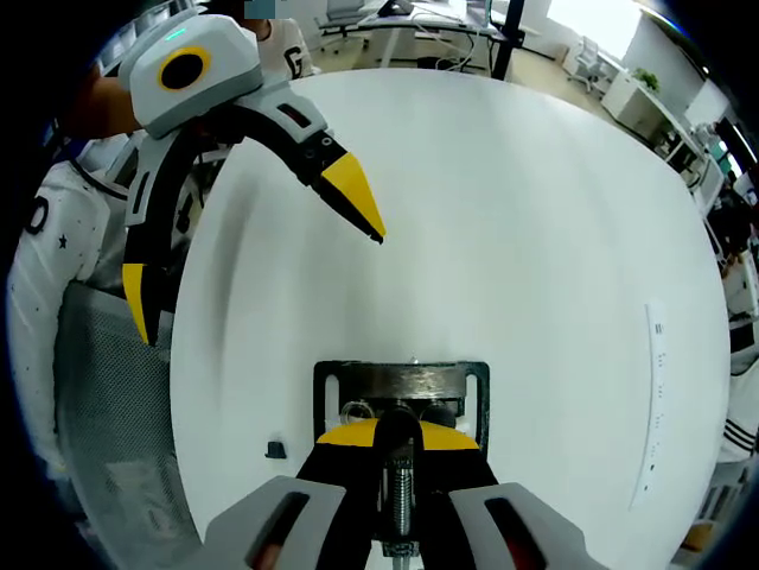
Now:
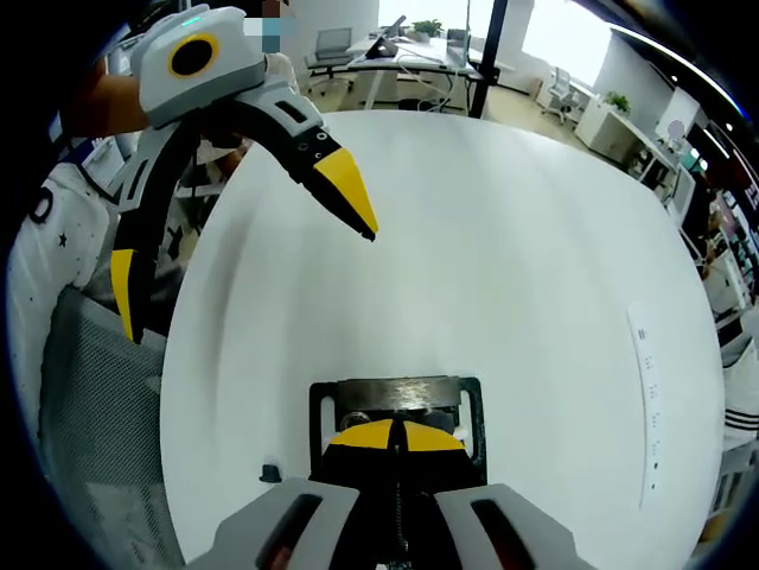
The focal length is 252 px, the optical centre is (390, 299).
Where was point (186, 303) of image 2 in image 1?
[193, 280]
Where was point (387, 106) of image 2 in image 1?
[404, 64]
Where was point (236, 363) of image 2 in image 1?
[243, 342]
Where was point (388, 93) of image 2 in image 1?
[405, 50]
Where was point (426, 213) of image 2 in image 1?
[442, 182]
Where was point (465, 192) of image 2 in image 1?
[485, 162]
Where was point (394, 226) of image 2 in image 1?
[407, 196]
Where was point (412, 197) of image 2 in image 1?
[427, 165]
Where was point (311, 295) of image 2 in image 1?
[318, 270]
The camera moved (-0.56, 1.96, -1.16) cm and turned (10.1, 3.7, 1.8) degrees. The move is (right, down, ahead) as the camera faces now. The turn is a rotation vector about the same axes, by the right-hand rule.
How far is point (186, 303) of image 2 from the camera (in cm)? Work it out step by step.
Same point in image 1: (193, 280)
Lens distortion: too large to triangulate
Depth ≈ 22.0 cm
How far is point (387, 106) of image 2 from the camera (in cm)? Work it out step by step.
Same point in image 1: (404, 64)
Lens distortion: too large to triangulate
Depth ≈ 194.4 cm
